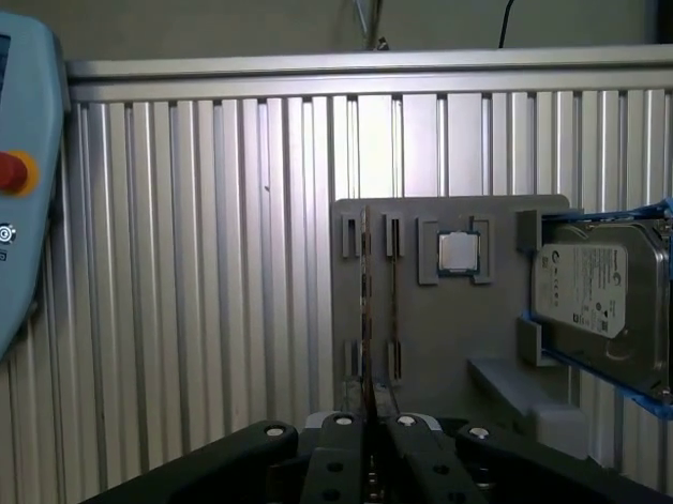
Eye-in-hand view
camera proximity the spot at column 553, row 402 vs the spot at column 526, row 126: the spot at column 553, row 402
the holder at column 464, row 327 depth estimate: 37 cm
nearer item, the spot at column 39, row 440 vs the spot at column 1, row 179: the spot at column 1, row 179
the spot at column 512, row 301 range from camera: 37 cm
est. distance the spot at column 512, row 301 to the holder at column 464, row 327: 5 cm
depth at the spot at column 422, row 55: 36 cm
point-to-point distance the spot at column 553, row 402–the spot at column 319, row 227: 22 cm
